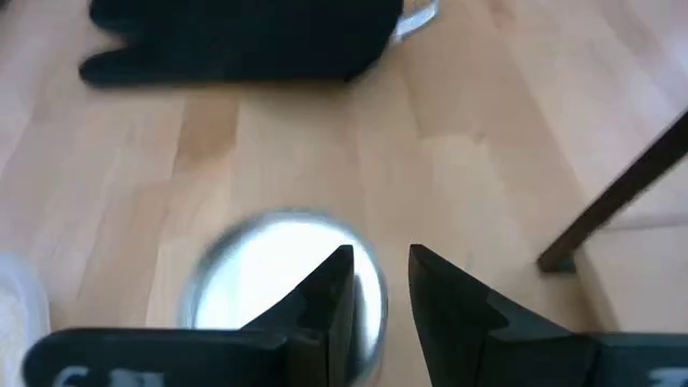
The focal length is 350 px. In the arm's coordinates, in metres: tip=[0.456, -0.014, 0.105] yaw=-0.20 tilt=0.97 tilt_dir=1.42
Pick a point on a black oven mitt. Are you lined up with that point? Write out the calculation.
Black oven mitt: at (197, 41)
Where the gripper would land if it went straight down: (379, 337)
Gap right in the picture ≈ -0.152 m
Gap up in the picture ≈ 0.249 m
Picture right, in the arm's axes = (cos(yaw), sin(yaw)) = (cos(-0.20), sin(-0.20)) = (0.980, -0.199)
Picture up, in the arm's axes = (-sin(yaw), cos(yaw)) = (0.199, 0.980)
Move = gap right · picture right + gap up · picture up = -0.152 · (0.980, -0.199) + 0.249 · (0.199, 0.980) = (-0.099, 0.274) m
New position = tip + move = (0.456, -0.014) + (-0.099, 0.274) = (0.357, 0.260) m
Length of the move = √((-0.099)² + 0.274²) = 0.291 m
Lined up (within 0.02 m)? 0.291 ≥ 0.02, so no
